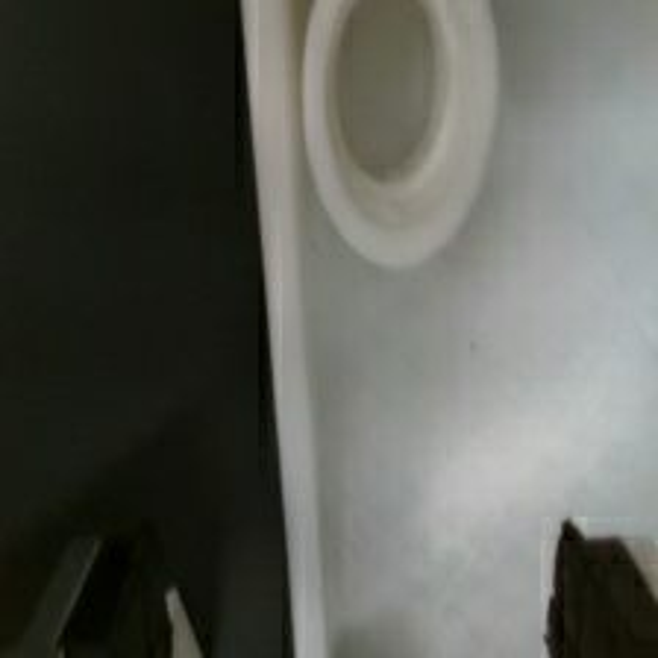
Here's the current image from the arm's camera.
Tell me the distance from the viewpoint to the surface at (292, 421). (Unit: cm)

The surface at (292, 421) sits about 12.4 cm away.

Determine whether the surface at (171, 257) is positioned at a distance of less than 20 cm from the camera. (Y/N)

Y

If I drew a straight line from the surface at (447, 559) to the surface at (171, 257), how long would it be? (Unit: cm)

About 8.8 cm.

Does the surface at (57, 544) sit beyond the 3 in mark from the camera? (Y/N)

Y

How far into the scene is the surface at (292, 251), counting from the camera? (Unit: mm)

About 115 mm from the camera.

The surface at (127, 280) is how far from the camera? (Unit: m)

Estimated at 0.117 m.

